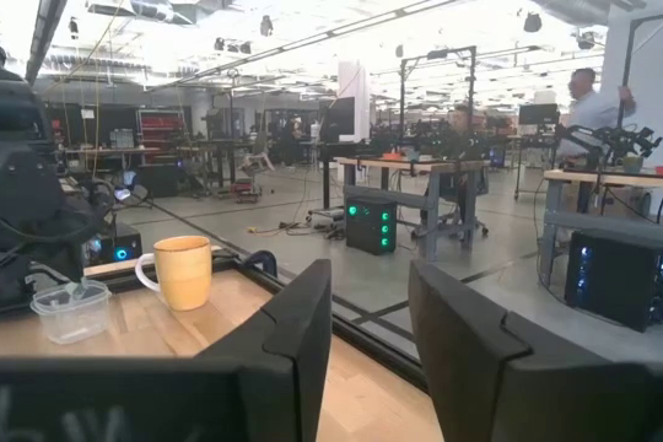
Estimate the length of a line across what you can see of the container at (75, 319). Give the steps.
Real size ≈ 6.5 cm
Opposite edges: (69, 294), (78, 341)
Size in the image = √((78 - 69)² + (341 - 294)²) = 48 px
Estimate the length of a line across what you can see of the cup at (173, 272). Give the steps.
Real size ≈ 11.0 cm
Opposite edges: (173, 238), (173, 308)
Size in the image = 308 - 238 = 70 px
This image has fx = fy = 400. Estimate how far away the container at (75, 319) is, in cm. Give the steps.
Depth = focal length · real size / size in the image = 400 · 6.5 / 48 = 54.2 cm
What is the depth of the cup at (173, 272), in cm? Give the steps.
Depth = focal length · real size / size in the image = 400 · 11.0 / 70 = 62.9 cm
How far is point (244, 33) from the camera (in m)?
5.178
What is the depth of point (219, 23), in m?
5.109
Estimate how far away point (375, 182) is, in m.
4.238
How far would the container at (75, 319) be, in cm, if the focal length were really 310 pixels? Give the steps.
Depth = focal length · real size / size in the image = 310 · 6.5 / 48 = 42.0 cm
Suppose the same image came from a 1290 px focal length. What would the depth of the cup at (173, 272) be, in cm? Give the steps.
Depth = focal length · real size / size in the image = 1290 · 11.0 / 70 = 202.7 cm
